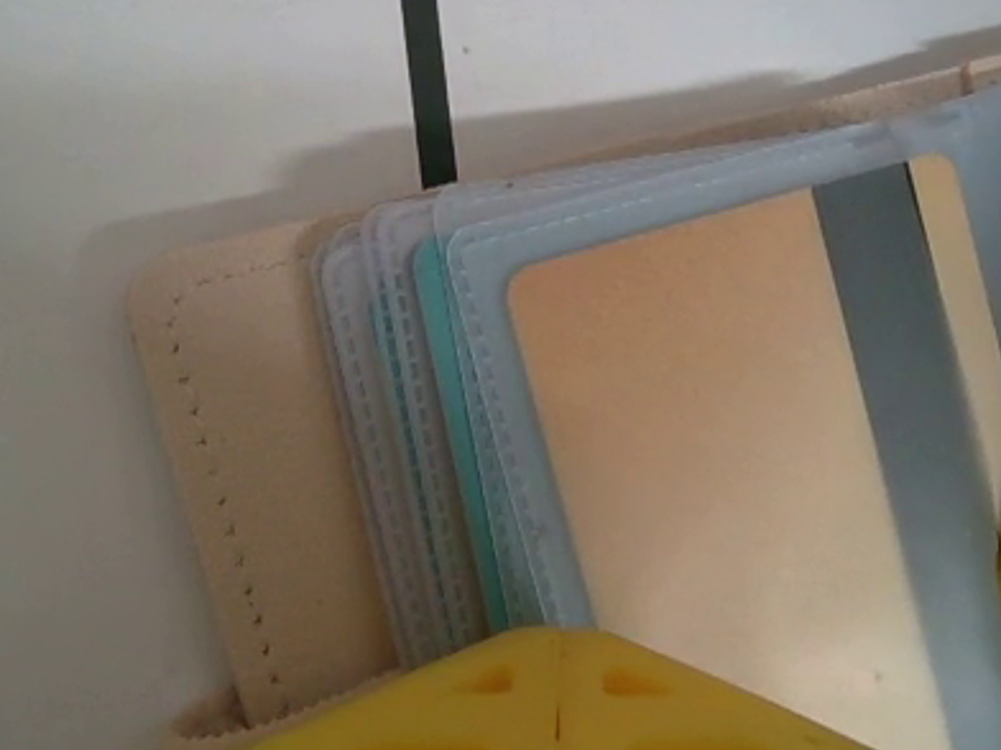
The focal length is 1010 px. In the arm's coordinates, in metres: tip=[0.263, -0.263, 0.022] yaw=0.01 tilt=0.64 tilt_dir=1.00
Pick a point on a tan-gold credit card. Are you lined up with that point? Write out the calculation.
Tan-gold credit card: pixel (716, 434)
Where the gripper would land, going straight down: (504, 640)
Error right in the image ~ 0.017 m
Error up in the image ~ 0.023 m
Image right, in the arm's axes = (cos(yaw), sin(yaw)) = (cos(0.01), sin(0.01)) = (1.000, 0.010)
Image up, in the arm's axes = (-sin(yaw), cos(yaw)) = (-0.010, 1.000)
Move = error right * image right + error up * image up = 0.017 * (1.000, 0.010) + 0.023 * (-0.010, 1.000) = (0.017, 0.023) m
New position = tip + move = (0.263, -0.263) + (0.017, 0.023) = (0.280, -0.240) m
Length of the move = sqrt(0.017**2 + 0.023**2) = 0.029 m
Lined up (within 0.02 m)? 0.029 >= 0.02, so no
